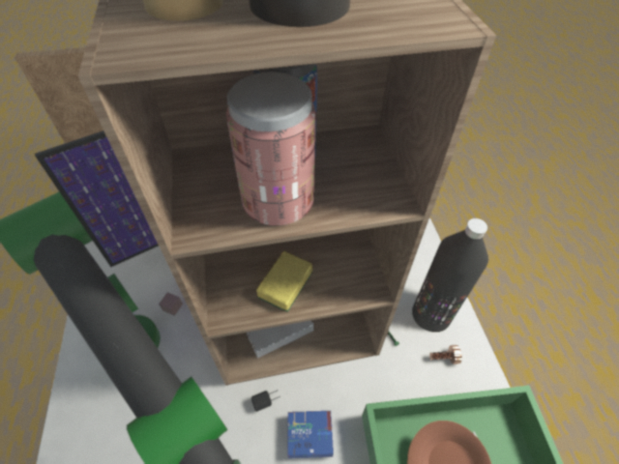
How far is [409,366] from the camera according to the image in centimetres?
83.3

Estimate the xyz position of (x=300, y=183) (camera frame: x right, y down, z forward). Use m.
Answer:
(-0.010, -0.053, 0.440)

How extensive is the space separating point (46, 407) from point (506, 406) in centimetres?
161.7

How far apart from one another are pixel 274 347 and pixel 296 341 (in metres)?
0.05

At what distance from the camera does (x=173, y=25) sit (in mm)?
334

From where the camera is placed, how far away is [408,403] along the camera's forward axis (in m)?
0.72

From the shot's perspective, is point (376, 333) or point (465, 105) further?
point (376, 333)

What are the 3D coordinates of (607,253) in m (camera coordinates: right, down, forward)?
(1.479, 0.108, 2.019)

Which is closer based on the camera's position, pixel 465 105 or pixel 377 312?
pixel 465 105

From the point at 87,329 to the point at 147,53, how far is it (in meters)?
0.34

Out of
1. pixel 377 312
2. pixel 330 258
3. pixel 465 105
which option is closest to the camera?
pixel 465 105

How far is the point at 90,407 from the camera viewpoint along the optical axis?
0.78 metres

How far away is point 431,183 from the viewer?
1.522ft

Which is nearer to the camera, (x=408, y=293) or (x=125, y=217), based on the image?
(x=125, y=217)

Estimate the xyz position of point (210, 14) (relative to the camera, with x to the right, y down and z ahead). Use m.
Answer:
(-0.084, -0.186, 0.347)

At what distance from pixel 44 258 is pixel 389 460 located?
641 mm

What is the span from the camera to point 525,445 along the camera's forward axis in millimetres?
742

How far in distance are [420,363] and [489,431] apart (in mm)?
167

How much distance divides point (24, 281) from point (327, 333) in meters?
1.71

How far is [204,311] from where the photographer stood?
2.079ft

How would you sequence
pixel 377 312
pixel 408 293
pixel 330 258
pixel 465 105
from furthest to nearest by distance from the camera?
pixel 408 293 → pixel 377 312 → pixel 330 258 → pixel 465 105

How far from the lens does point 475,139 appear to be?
2563 millimetres

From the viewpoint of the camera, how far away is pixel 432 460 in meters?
0.69
